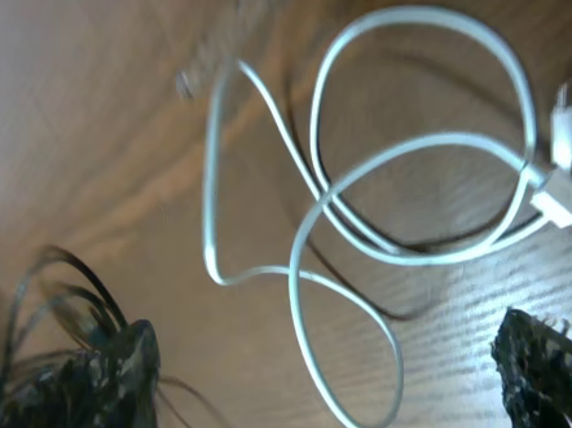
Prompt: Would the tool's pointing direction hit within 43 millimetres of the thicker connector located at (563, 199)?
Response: no

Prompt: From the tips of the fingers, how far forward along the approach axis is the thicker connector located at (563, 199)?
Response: 53 millimetres

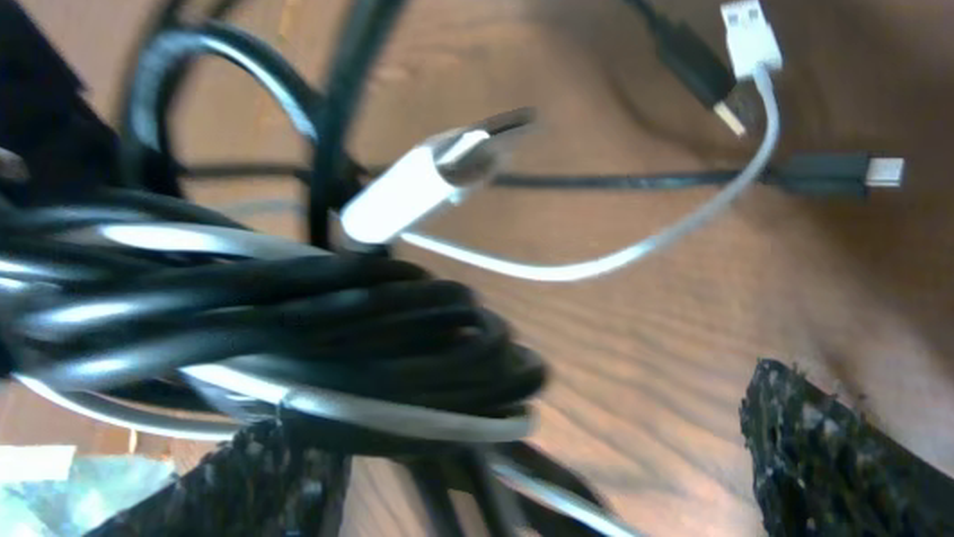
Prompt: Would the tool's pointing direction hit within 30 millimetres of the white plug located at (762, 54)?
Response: no

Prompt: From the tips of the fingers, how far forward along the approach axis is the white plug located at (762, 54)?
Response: 117 millimetres

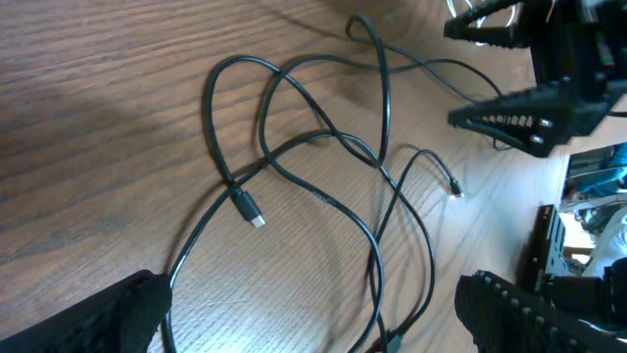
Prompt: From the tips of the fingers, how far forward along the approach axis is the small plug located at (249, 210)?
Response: 122 millimetres

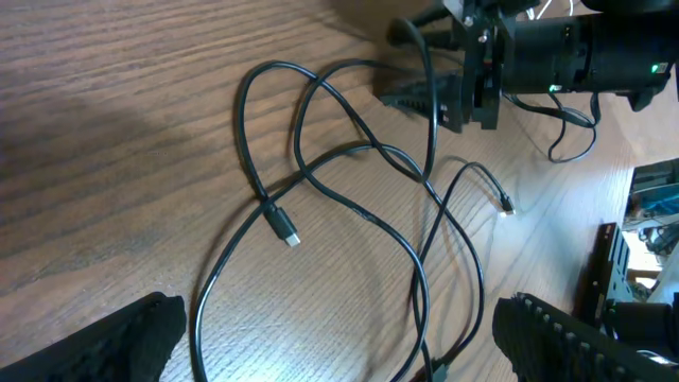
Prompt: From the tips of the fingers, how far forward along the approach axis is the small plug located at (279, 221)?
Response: 124 millimetres

